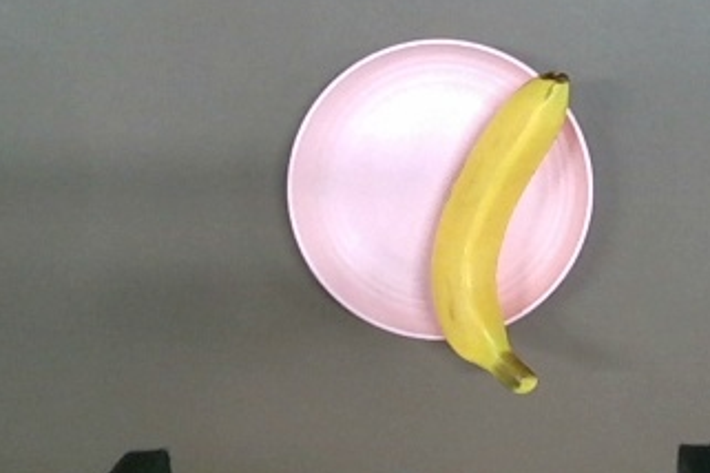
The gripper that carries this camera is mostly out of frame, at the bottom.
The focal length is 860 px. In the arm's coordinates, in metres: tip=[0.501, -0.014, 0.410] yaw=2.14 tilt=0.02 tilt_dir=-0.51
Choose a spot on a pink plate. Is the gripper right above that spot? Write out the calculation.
Pink plate: pixel (385, 138)
Spot straight below the gripper: (469, 175)
Gap right in the picture ≈ -0.056 m
Gap up in the picture ≈ 0.020 m
Picture right, in the arm's axes = (cos(yaw), sin(yaw)) = (cos(2.14), sin(2.14)) = (-0.539, 0.842)
Picture up, in the arm's axes = (-sin(yaw), cos(yaw)) = (-0.842, -0.539)
Move = gap right × picture right + gap up × picture up = -0.056 × (-0.539, 0.842) + 0.020 × (-0.842, -0.539) = (0.013, -0.058) m
Goal = tip + move = (0.501, -0.014) + (0.013, -0.058) = (0.514, -0.072) m
Distance to move = √(0.013² + (-0.058)²) = 0.059 m
Lined up (within 0.02 m)? 0.059 ≥ 0.02, so no
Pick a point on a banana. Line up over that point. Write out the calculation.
Banana: pixel (505, 160)
Spot straight below the gripper: (469, 175)
Gap right in the picture ≈ 0.022 m
Gap up in the picture ≈ 0.011 m
Picture right, in the arm's axes = (cos(yaw), sin(yaw)) = (cos(2.14), sin(2.14)) = (-0.539, 0.842)
Picture up, in the arm's axes = (-sin(yaw), cos(yaw)) = (-0.842, -0.539)
Move = gap right × picture right + gap up × picture up = 0.022 × (-0.539, 0.842) + 0.011 × (-0.842, -0.539) = (-0.021, 0.013) m
Goal = tip + move = (0.501, -0.014) + (-0.021, 0.013) = (0.480, -0.001) m
Distance to move = √((-0.021)² + 0.013²) = 0.025 m
Already lined up (within 0.02 m)? 0.025 ≥ 0.02, so no
